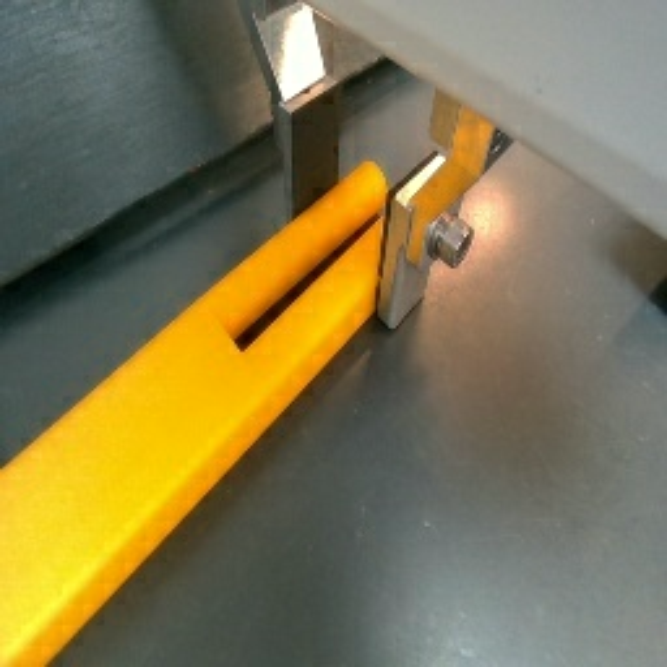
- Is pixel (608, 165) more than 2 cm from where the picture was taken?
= yep
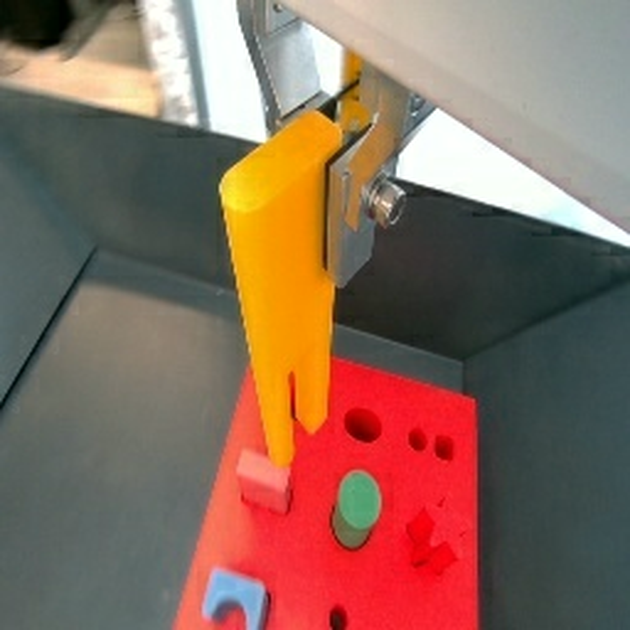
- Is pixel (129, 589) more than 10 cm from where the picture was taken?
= yep
